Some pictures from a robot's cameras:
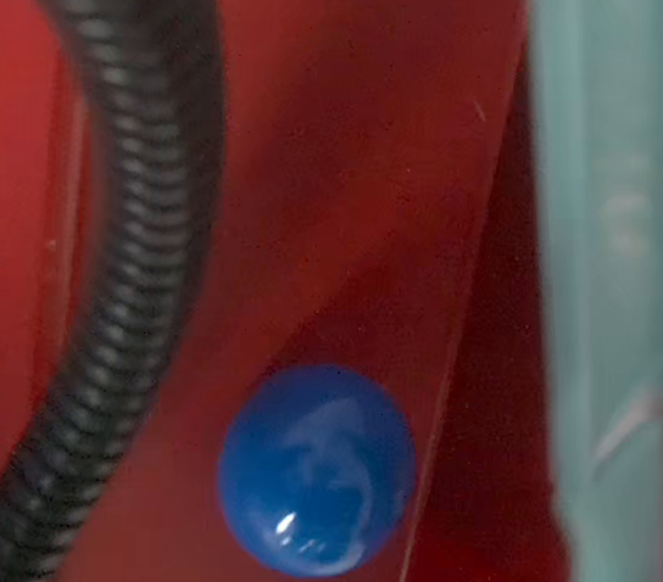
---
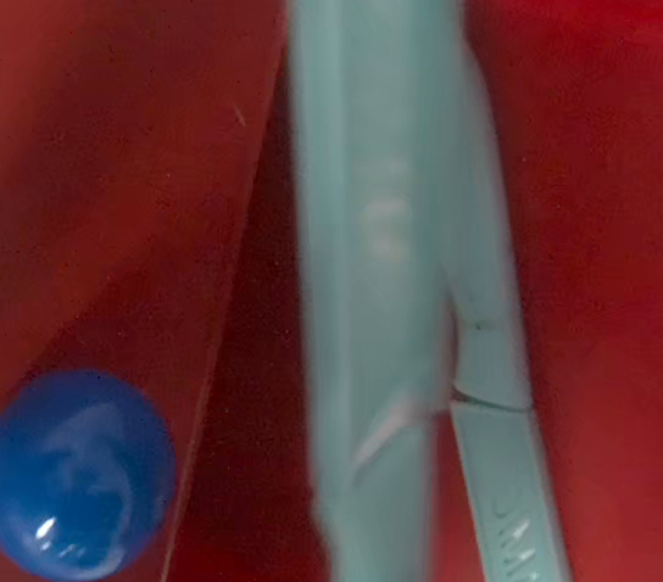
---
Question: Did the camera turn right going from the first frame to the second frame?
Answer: yes

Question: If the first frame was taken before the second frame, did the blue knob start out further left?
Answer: no

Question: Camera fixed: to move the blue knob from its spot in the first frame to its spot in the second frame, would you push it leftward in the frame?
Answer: yes

